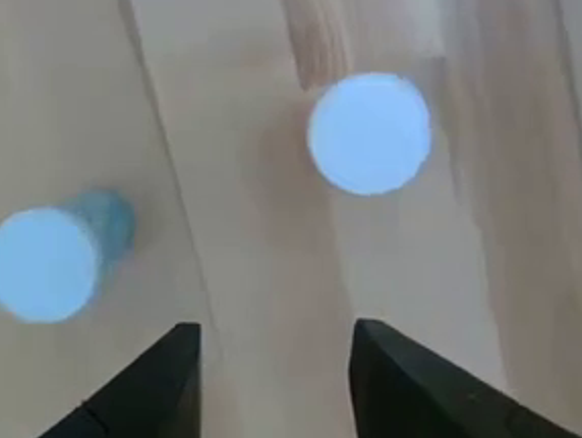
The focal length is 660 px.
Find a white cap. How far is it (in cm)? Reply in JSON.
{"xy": [367, 125], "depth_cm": 14.3}
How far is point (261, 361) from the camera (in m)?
0.218
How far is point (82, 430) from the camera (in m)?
0.069
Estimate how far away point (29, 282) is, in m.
0.151
